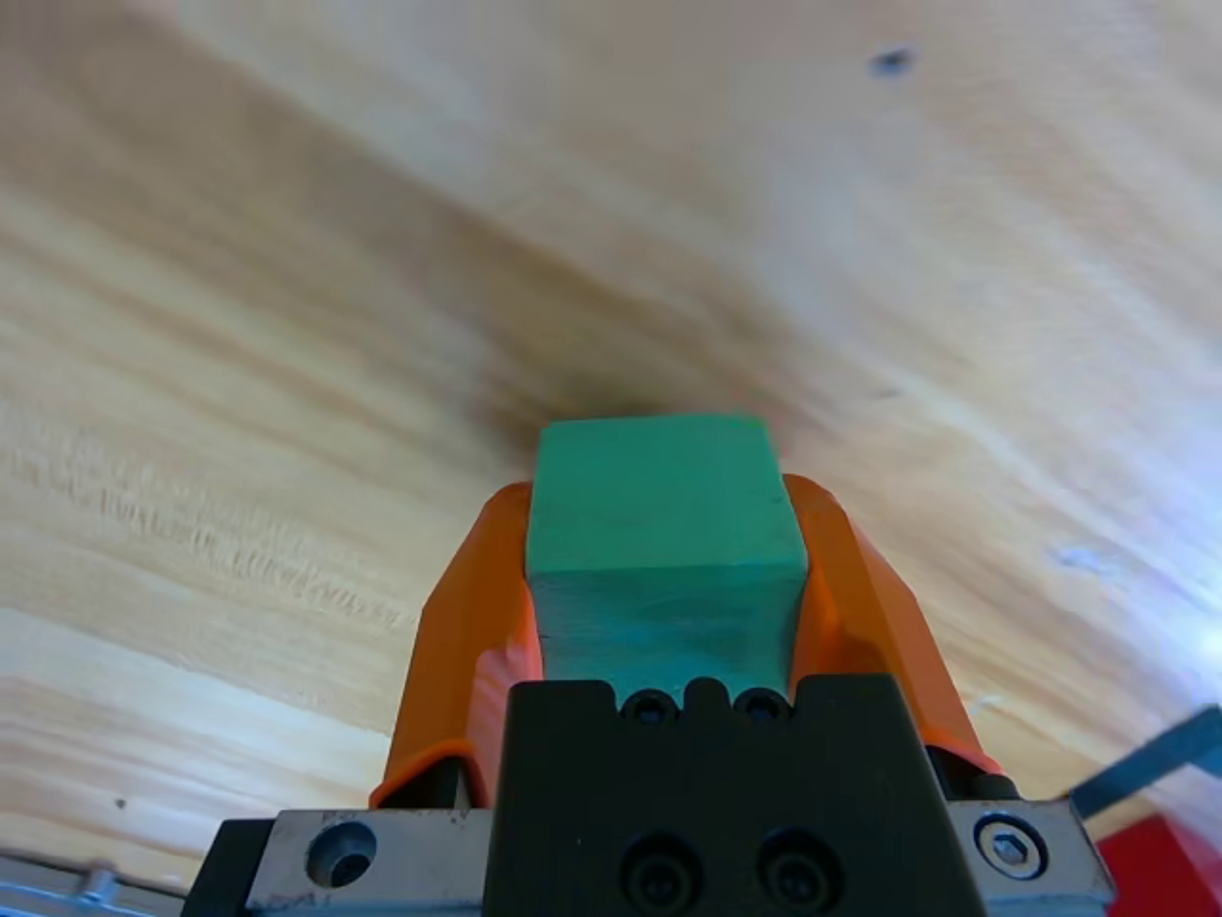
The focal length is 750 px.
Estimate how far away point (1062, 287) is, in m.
0.13
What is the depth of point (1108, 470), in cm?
15.8
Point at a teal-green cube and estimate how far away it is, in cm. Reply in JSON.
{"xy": [663, 539], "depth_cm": 11.0}
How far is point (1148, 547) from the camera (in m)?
0.17
